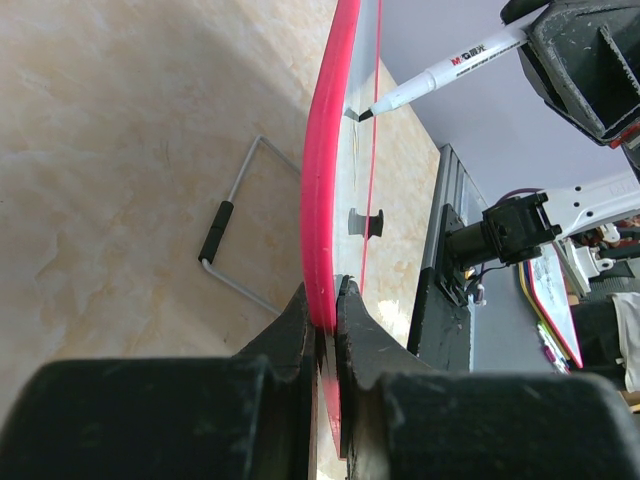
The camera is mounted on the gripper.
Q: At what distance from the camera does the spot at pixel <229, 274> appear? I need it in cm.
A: 28.2 centimeters
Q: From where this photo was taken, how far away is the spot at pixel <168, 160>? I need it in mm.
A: 274 millimeters
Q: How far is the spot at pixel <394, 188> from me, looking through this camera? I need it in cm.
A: 55.0 centimeters
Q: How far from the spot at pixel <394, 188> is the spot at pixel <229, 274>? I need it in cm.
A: 33.0 centimeters
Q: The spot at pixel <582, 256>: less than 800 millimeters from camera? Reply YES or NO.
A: NO
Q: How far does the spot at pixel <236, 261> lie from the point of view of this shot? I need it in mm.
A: 291 millimeters
